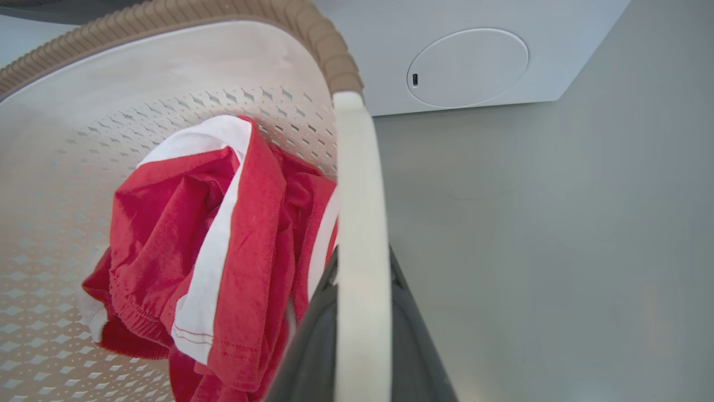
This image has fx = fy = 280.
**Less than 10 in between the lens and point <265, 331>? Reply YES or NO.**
YES

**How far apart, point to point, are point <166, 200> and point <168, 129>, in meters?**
0.049 m

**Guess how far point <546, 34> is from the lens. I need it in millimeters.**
163 mm

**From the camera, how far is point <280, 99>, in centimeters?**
14.4 cm

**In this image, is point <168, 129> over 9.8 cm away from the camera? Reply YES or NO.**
YES

